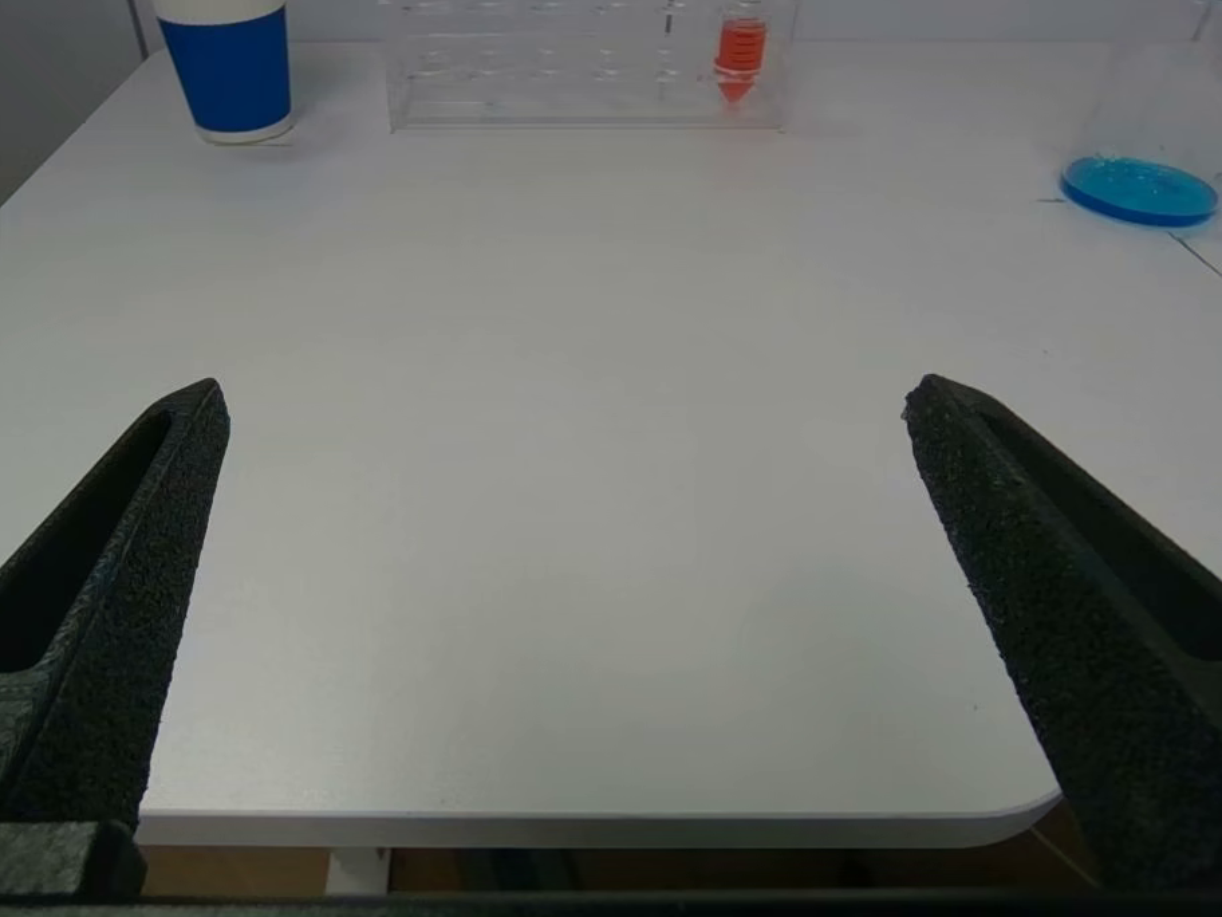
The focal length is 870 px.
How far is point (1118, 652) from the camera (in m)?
0.077
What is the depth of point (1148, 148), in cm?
41.7
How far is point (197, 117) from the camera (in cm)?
51.3
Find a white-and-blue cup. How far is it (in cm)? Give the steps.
Position in the image: (201, 0)
Endpoints: (169, 49), (285, 44)
Size in pixels = √((285 − 169)² + (49 − 44)²) = 116 px
Real size ≈ 6.4 cm
Depth = focal length × real size ÷ size in pixels = 870 × 6.4 ÷ 116 = 48.0 cm
